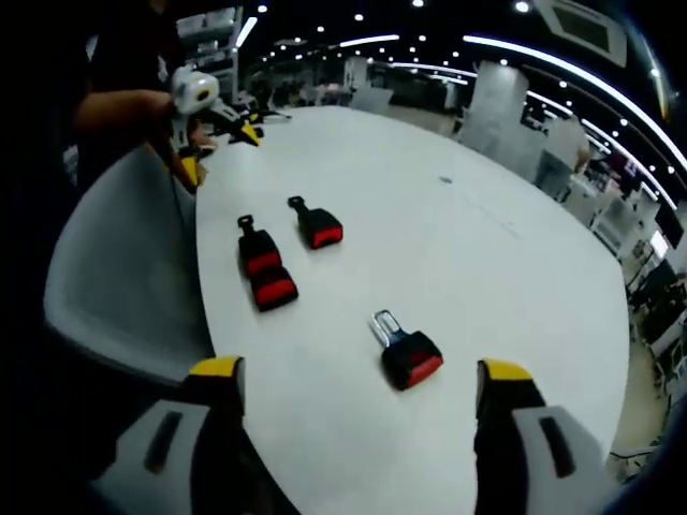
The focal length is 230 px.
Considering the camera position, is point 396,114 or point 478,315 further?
point 396,114

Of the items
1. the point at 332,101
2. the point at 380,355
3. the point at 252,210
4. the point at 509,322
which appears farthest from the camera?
the point at 332,101

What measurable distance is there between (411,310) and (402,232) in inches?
6.05

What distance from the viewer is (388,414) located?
0.581 ft

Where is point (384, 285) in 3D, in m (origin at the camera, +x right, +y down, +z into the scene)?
(0.043, 0.029, 0.287)

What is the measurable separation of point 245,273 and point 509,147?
3.127 metres

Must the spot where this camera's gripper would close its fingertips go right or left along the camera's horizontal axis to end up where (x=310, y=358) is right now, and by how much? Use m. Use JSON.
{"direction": "left", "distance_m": 0.045}

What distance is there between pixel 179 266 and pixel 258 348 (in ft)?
0.651

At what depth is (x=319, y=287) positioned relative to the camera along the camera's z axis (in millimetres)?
278

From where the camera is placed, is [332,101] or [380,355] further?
[332,101]

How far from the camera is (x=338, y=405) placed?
0.596ft

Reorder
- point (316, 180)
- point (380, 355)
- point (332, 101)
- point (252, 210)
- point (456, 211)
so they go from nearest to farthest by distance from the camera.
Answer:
point (380, 355), point (252, 210), point (456, 211), point (316, 180), point (332, 101)

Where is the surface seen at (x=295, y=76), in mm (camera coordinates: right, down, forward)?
(-1166, -3947, 3492)

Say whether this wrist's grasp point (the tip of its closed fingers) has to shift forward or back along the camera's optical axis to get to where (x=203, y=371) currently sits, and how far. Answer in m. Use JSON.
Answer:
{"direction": "back", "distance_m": 0.048}

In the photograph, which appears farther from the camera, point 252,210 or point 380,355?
point 252,210

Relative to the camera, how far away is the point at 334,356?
0.217 m

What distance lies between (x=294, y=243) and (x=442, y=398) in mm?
284

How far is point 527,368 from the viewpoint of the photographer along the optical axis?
0.203 metres

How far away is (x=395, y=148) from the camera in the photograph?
74.5 cm

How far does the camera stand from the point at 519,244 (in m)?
0.391

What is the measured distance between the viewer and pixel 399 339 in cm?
22.3

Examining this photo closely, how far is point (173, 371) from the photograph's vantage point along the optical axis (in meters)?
0.133

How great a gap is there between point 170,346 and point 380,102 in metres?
1.879

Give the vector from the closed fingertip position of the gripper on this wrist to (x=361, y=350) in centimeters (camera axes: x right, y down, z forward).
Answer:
(0.7, 2.9, 9.8)

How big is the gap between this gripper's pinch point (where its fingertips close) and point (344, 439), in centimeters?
10.1

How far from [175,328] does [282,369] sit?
12.8cm

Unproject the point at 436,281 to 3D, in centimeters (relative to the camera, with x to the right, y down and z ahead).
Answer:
(11.8, 2.6, 29.8)
